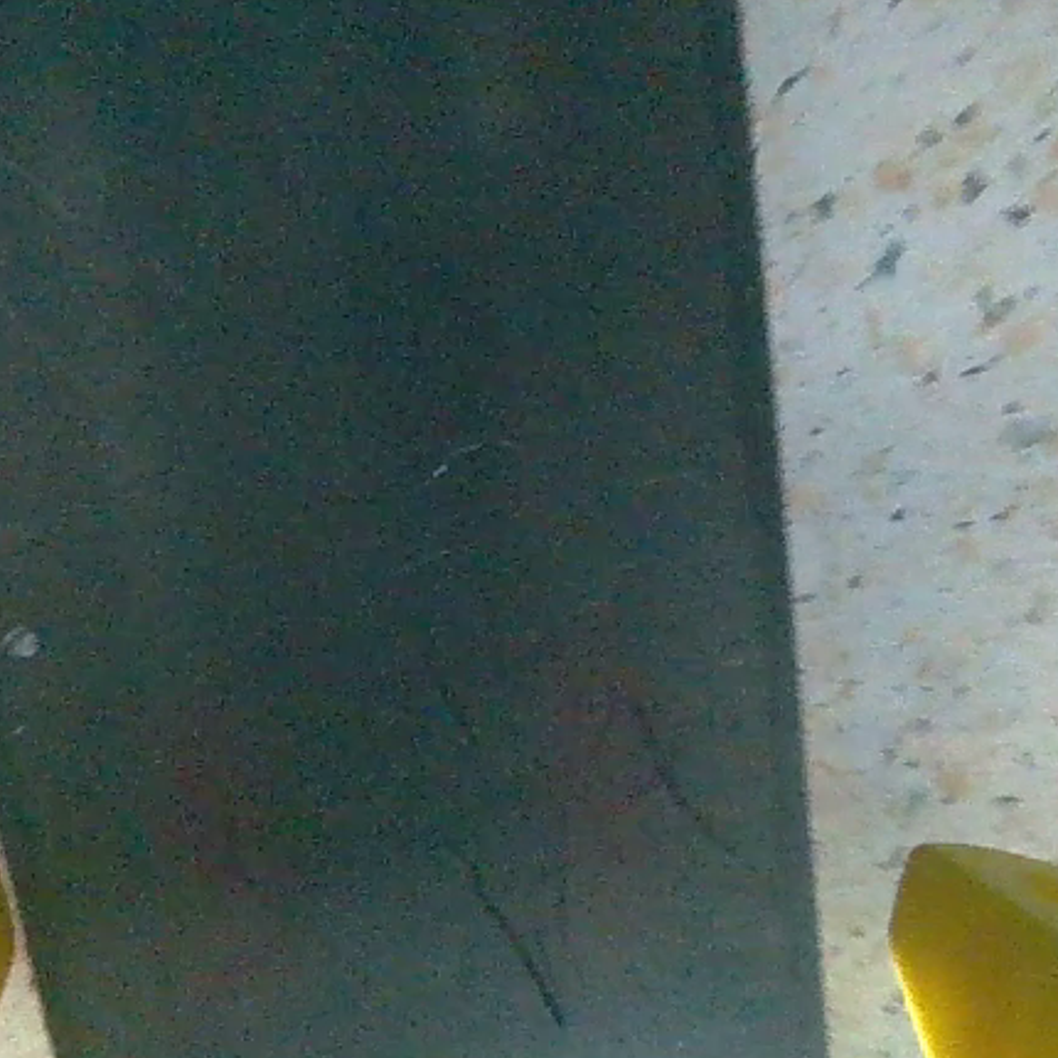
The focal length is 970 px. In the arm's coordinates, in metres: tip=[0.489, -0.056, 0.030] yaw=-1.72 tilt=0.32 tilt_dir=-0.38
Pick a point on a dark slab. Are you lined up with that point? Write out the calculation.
Dark slab: at (313, 289)
Spot straight below the gripper: (437, 830)
Error right in the picture ~ -0.011 m
Error up in the picture ~ 0.057 m
Picture right, in the arm's axes = (cos(yaw), sin(yaw)) = (cos(-1.72), sin(-1.72)) = (-0.149, -0.989)
Picture up, in the arm's axes = (-sin(yaw), cos(yaw)) = (0.989, -0.149)
Move = error right * picture right + error up * picture up = -0.011 * (-0.149, -0.989) + 0.057 * (0.989, -0.149) = (0.058, 0.002) m
Goal = tip + move = (0.489, -0.056) + (0.058, 0.002) = (0.547, -0.054) m
Distance to move = sqrt(0.058**2 + 0.002**2) = 0.058 m
Lined up (within 0.02 m)? 0.058 >= 0.02, so no
